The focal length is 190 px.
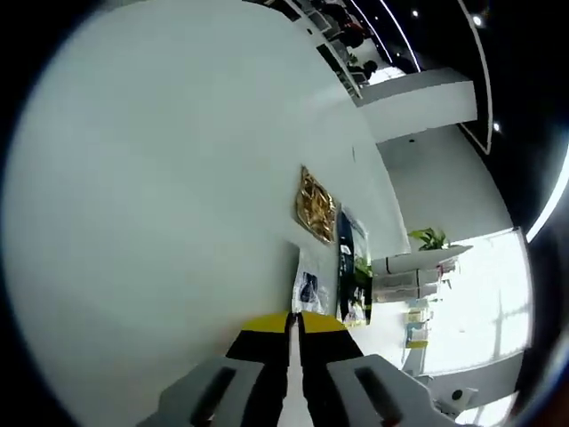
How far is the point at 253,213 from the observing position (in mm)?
120

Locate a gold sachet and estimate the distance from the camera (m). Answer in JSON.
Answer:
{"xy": [316, 205], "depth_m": 0.183}

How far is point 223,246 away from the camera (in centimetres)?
9.7

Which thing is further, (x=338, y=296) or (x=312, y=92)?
(x=312, y=92)

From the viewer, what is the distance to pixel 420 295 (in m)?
0.248

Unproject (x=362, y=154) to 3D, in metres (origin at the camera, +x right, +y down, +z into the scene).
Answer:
(0.193, -0.197, 0.472)

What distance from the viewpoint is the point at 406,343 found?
29.41 inches

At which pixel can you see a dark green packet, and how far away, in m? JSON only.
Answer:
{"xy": [353, 267], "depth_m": 0.222}

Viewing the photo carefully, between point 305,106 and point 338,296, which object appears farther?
point 305,106

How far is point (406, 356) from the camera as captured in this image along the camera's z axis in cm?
82.6

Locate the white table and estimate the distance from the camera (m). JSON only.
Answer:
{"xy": [160, 178], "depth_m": 0.073}

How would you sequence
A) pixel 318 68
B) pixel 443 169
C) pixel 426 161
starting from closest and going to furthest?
1. pixel 318 68
2. pixel 443 169
3. pixel 426 161

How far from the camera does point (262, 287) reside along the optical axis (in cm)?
11.3

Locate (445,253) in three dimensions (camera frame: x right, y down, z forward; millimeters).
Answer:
(225, 41, 207)

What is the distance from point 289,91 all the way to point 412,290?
1.169ft

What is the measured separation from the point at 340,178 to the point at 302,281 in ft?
0.604

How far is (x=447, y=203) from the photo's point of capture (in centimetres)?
201.4

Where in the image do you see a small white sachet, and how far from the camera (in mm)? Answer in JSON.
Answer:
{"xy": [308, 285], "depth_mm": 144}

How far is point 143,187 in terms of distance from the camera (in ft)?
0.215

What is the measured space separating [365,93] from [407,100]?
0.636m

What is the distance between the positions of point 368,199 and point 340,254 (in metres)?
0.233
